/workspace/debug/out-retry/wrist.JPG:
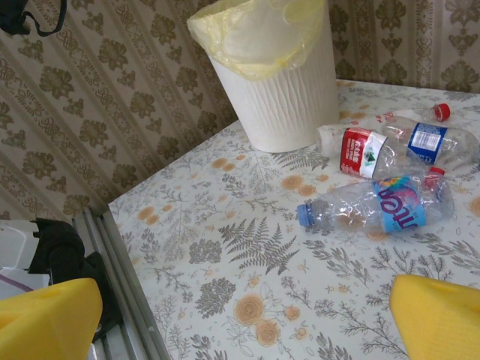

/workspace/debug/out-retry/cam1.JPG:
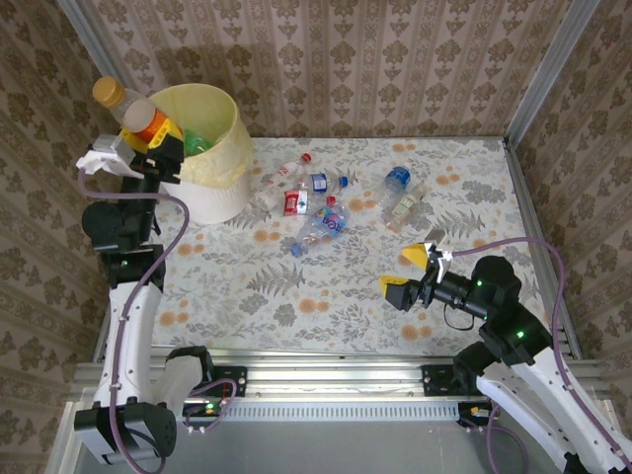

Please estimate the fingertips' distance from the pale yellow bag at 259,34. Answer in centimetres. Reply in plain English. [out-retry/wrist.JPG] 45.0cm in a straight line.
